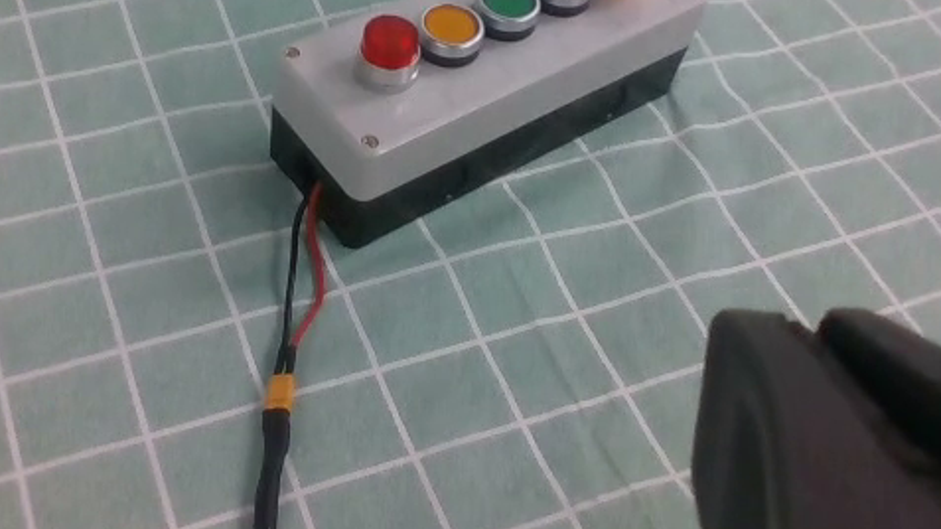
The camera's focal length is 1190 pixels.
camera to the glowing button at pixel 448,24 distance pls
[cm] Digits only.
51

Determine whether the glowing button at pixel 448,24 is narrower than 4 cm.
Yes

